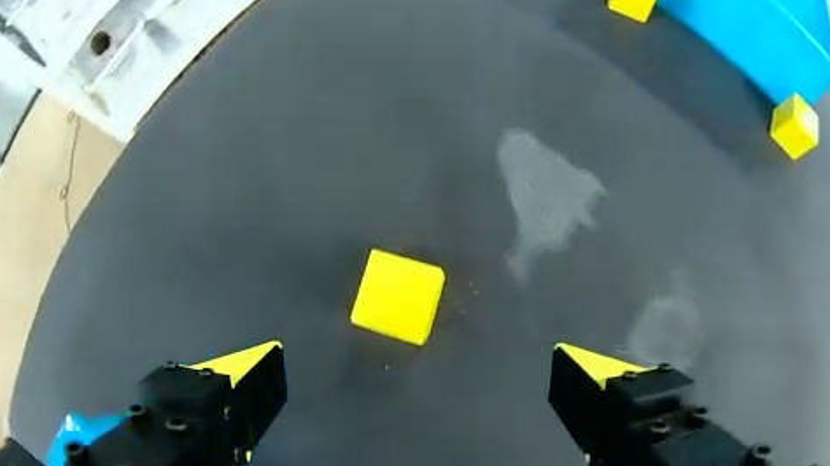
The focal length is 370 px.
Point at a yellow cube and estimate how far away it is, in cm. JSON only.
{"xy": [401, 289], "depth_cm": 14.3}
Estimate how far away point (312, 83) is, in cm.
21.2
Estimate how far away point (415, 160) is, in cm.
19.0
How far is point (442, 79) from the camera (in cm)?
20.2
